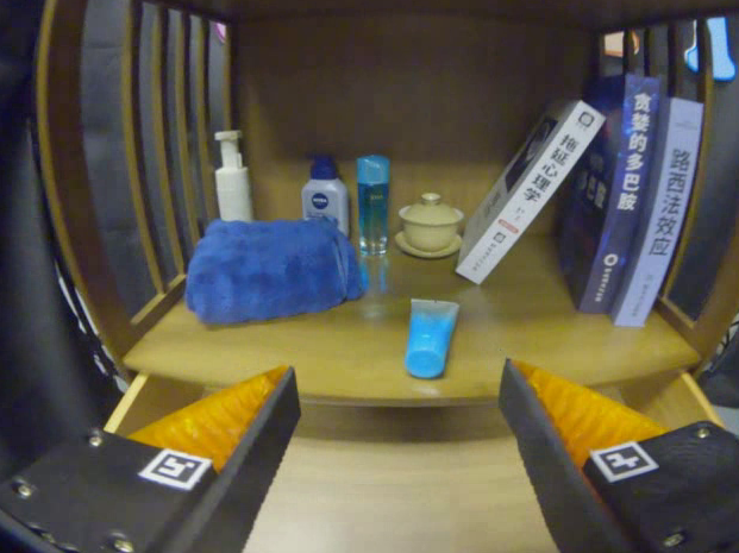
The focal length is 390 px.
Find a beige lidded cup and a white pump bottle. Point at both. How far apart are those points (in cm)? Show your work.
Beige lidded cup: pixel (430, 226), depth ≈ 47.1 cm
White pump bottle: pixel (232, 178), depth ≈ 46.2 cm
Gap across the image ≈ 26.0 cm
Depth gap = 47.1 - 46.2 = 0.9 cm
Distance = √(gap across the image² + depth gap²) = √(26.0² + 0.9²) = 26.0 cm
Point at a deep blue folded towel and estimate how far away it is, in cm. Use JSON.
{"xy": [274, 270], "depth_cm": 34.6}
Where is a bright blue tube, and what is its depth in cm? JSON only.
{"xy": [431, 337], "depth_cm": 29.1}
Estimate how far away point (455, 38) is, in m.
0.481
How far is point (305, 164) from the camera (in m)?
0.554
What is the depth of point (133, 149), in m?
0.289
